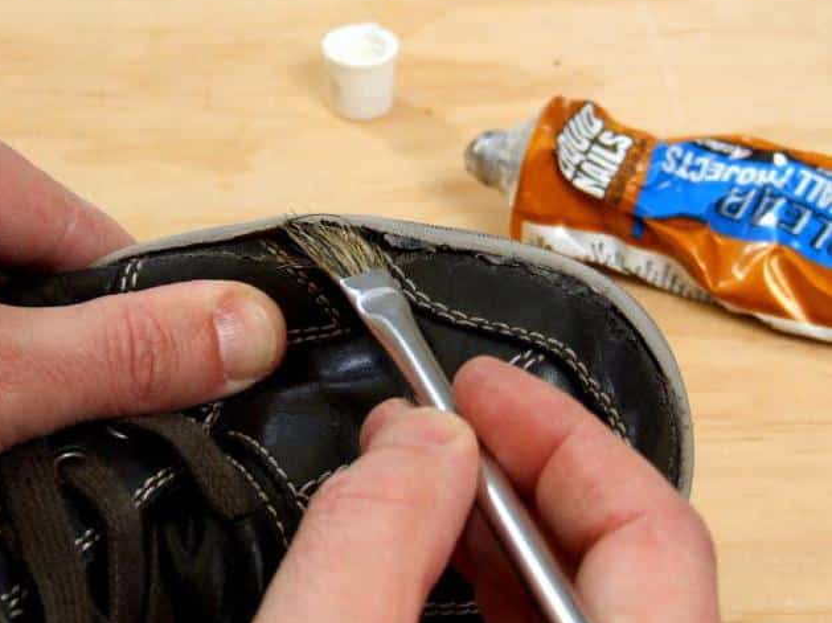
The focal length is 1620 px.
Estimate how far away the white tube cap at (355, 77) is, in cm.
46.6
